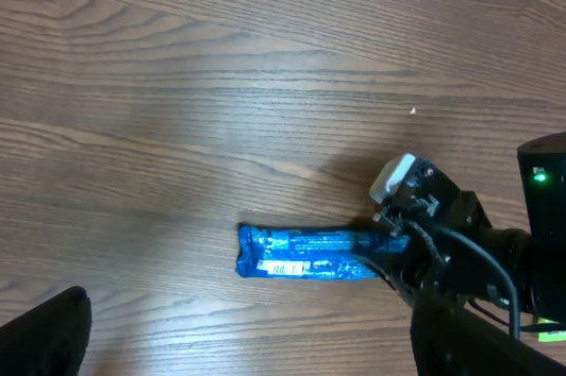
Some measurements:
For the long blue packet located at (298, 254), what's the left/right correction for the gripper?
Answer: Best guess: 0.055 meters to the right.
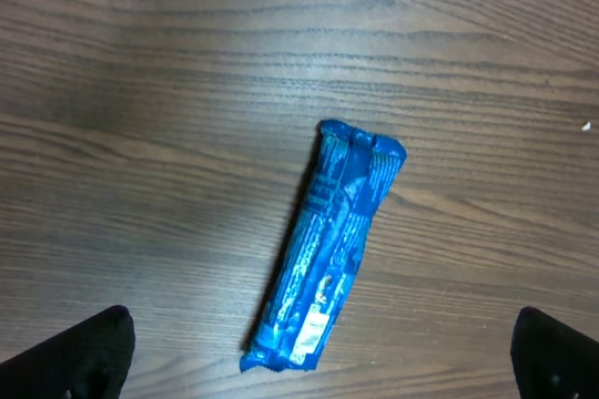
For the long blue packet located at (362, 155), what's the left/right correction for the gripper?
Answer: Best guess: 0.029 meters to the right.
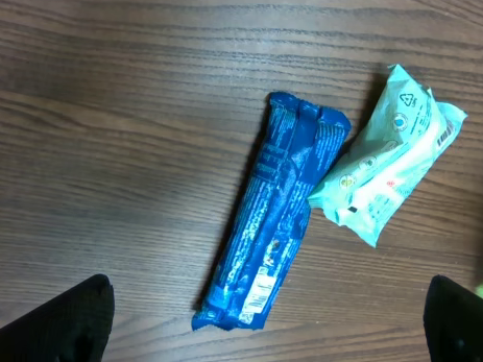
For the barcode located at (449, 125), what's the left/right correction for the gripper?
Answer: Best guess: 0.136 meters to the right.
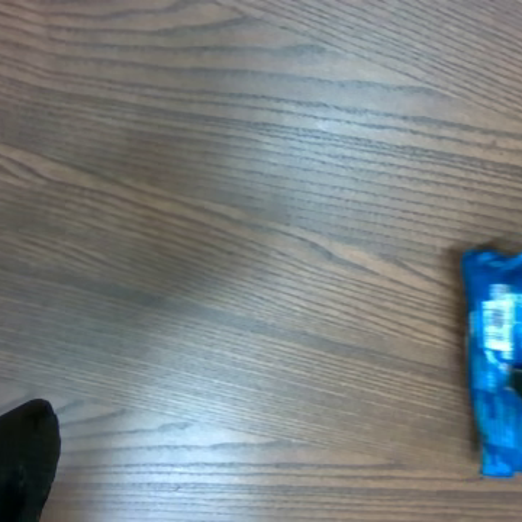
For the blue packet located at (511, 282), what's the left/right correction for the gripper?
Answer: Best guess: 0.150 meters to the right.
